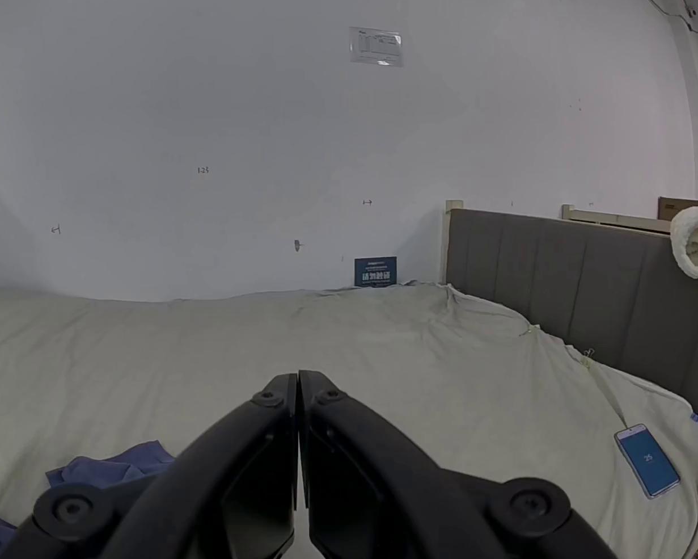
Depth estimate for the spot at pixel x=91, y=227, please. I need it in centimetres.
The spot at pixel x=91, y=227 sits about 92.5 centimetres away.
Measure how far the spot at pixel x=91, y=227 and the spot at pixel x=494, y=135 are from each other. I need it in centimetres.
~172.6 centimetres
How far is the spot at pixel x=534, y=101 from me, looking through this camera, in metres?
Somewhere near 1.297 metres.
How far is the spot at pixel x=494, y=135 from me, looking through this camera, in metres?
I'd say 1.279 metres.
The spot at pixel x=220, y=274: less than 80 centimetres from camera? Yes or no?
no
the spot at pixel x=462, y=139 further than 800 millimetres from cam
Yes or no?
yes
